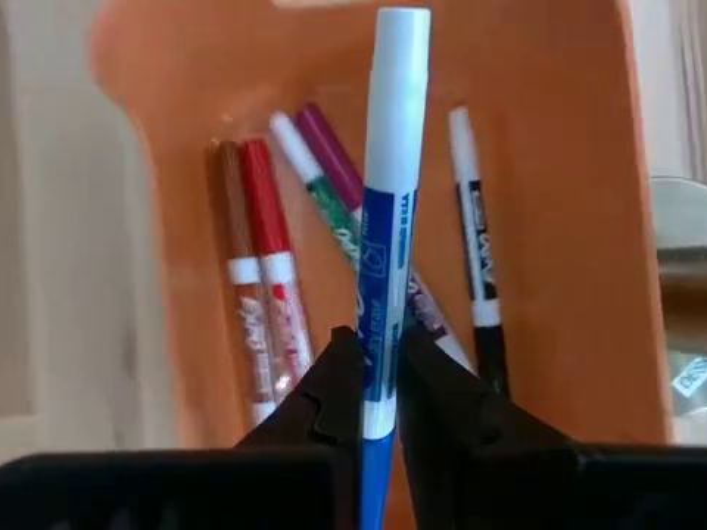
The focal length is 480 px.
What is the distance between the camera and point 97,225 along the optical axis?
19.8cm

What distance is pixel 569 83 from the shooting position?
151 millimetres

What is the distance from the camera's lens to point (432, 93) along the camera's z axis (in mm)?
198

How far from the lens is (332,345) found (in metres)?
0.096

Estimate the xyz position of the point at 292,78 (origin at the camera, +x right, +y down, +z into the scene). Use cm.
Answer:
(-2.4, -7.2, 18.4)

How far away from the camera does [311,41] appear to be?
16.5 centimetres

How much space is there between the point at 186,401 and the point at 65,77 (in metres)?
0.148

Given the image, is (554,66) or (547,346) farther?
(547,346)

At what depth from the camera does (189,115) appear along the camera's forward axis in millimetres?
169

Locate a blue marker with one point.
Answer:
(382, 221)

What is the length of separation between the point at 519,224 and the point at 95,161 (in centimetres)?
17.7

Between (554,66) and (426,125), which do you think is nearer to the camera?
(554,66)

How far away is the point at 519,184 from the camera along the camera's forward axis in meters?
0.188

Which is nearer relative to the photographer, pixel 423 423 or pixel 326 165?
pixel 423 423

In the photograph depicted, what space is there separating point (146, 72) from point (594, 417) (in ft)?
0.587

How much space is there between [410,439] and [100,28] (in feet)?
0.409

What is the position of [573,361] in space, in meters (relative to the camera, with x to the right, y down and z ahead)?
(0.077, 0.034, 0.169)

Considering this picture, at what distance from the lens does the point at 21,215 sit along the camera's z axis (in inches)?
7.73
